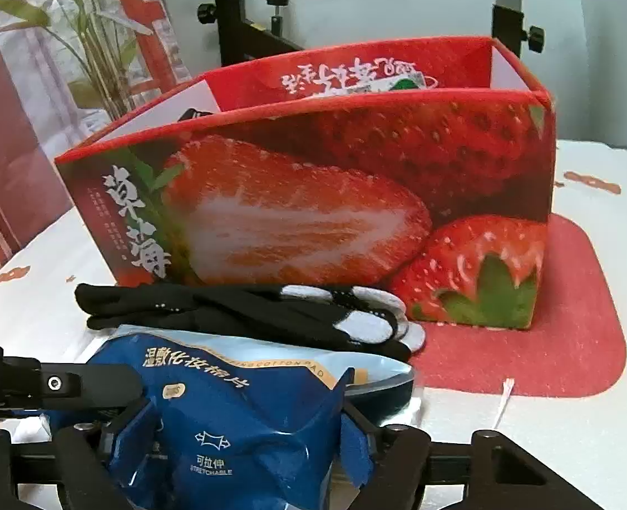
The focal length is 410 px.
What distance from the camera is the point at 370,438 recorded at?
95 millimetres

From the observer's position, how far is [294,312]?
227 mm

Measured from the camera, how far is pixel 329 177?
0.680 feet

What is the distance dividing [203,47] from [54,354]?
1137mm

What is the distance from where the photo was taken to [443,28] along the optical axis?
95.9 cm

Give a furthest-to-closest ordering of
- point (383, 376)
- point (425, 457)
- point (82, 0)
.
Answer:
point (82, 0) → point (383, 376) → point (425, 457)

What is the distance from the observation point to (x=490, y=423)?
178 mm

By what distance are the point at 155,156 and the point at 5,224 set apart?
1.340 ft

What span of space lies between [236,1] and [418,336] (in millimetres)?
891

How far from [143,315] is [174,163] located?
0.327 ft

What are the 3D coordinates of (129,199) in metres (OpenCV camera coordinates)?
(-0.121, -0.040, 0.259)

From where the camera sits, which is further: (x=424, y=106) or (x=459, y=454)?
(x=424, y=106)

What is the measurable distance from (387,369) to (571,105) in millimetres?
1147

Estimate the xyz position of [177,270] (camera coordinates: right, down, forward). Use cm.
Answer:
(-9.7, 1.0, 28.7)

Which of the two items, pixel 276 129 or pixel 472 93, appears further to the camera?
pixel 276 129

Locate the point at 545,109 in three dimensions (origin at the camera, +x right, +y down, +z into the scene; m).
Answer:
(0.101, -0.064, 0.150)

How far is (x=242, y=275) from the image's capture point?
0.878 feet

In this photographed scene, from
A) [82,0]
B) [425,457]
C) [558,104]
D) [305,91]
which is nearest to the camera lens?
[425,457]

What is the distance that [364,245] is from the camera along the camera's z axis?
0.225 metres

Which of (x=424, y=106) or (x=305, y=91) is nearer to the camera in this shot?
(x=424, y=106)

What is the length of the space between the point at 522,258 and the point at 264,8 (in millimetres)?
1014

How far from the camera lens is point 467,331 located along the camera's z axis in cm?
23.1

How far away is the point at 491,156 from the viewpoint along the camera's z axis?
0.566 ft
